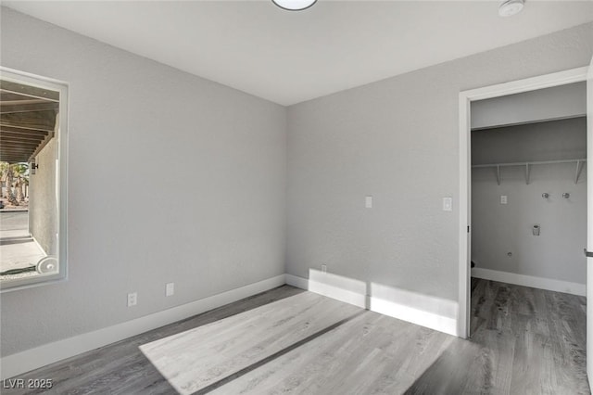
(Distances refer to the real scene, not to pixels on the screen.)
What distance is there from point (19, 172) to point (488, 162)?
219 inches

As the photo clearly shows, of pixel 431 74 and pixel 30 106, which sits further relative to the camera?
pixel 431 74

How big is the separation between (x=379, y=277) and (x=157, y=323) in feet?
7.63

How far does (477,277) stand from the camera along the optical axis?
459 centimetres

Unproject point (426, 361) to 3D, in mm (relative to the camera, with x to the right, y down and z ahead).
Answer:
(1023, 1285, 2309)

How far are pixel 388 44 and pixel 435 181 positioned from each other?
1344 mm

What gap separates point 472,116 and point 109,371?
4.16m

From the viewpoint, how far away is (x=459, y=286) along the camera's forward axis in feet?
8.98

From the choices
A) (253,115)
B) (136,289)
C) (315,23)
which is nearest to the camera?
(315,23)

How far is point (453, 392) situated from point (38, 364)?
2.94m

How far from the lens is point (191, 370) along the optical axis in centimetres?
215

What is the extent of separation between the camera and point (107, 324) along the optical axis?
98.7 inches

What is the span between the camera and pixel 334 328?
2.86m

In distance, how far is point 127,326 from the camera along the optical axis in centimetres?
262

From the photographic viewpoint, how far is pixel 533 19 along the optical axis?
212 centimetres

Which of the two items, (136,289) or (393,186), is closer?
(136,289)

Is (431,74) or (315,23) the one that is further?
(431,74)

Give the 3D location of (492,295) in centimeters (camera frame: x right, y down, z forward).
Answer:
(252, 126, 378)

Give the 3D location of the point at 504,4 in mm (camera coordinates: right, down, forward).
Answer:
(1368, -1271, 1932)

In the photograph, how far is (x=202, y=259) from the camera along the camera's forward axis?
3.21m

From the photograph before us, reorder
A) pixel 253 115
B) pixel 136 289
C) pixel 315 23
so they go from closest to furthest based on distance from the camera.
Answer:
1. pixel 315 23
2. pixel 136 289
3. pixel 253 115

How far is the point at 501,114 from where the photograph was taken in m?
3.17

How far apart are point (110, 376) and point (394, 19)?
3.25 meters
